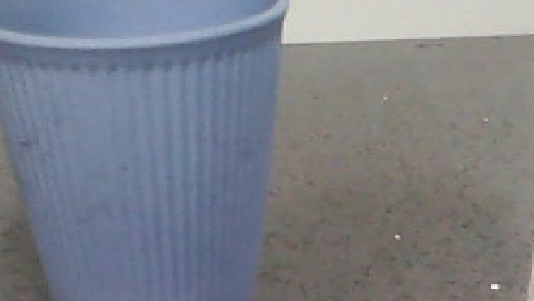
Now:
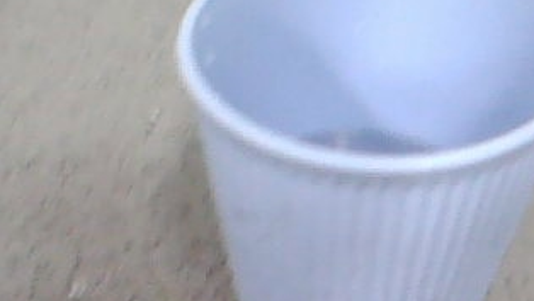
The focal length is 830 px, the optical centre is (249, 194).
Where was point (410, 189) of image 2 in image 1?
[152, 68]
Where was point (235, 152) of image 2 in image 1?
[17, 64]
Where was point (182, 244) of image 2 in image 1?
[5, 288]
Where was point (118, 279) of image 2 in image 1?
out of view
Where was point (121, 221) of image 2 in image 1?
out of view
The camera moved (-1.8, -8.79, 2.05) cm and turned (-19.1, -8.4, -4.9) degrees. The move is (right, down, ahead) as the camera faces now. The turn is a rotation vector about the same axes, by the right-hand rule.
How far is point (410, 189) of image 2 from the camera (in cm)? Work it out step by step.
In image 1: (152, 68)
Lens distortion: small
Corrected for the turn = (152, 68) rotated by (19.1, 8.4, 4.9) degrees = (296, -244)
Disparity in y = -244 - 189 = -433 px
Pixels from centre = -244 - 194 = -438 px
Depth = (focal length × move down - pixels from centre × move ahead) / disparity = (830 × (-8.79) - (-438) × 2.05) / (-433) = (-7295.7 - (-897.9)) / (-433) = -6397.8 / (-433) = 14.8 cm
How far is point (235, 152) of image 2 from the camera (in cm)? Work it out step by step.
In image 1: (17, 64)
Lens distortion: small
Corrected for the turn = (17, 64) rotated by (19.1, 8.4, 4.9) degrees = (151, -255)
Disparity in y = -255 - 152 = -407 px
Pixels from centre = -255 - 194 = -449 px
Depth = (focal length × move down - pixels from centre × move ahead) / disparity = (830 × (-8.79) - (-449) × 2.05) / (-407) = (-7295.7 - (-920.45)) / (-407) = -6375.25 / (-407) = 15.7 cm
